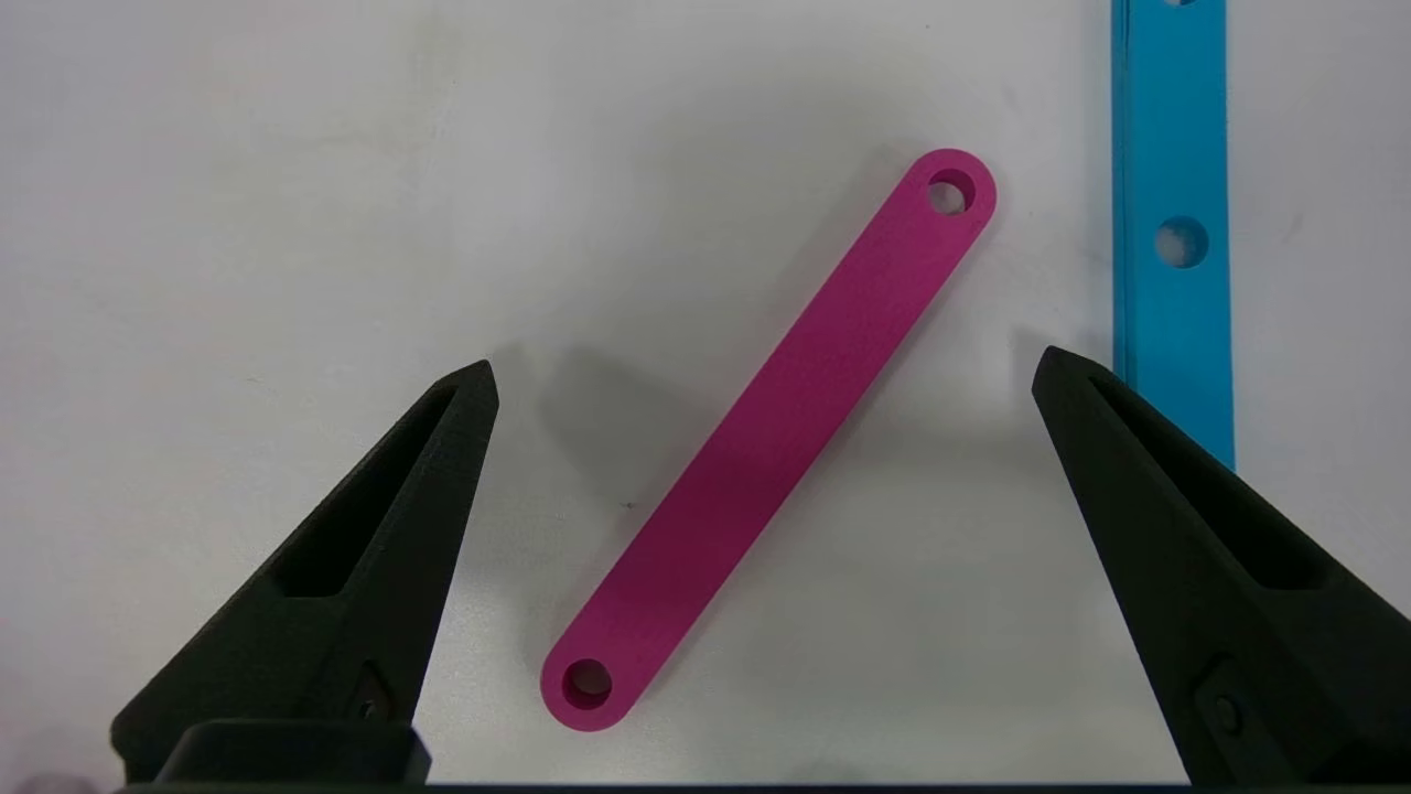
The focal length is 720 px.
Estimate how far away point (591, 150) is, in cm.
14.2
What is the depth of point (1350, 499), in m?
0.136
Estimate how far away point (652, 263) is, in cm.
14.0
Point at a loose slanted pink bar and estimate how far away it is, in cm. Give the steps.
Location: (772, 440)
Endpoints: (559, 722), (977, 159)
Apparent size = √((977 - 559)² + (722 - 159)²) = 701 px
True size ≈ 12.8 cm
Distance = focal length · true size / apparent size = 720 · 12.8 / 701 = 13.1 cm
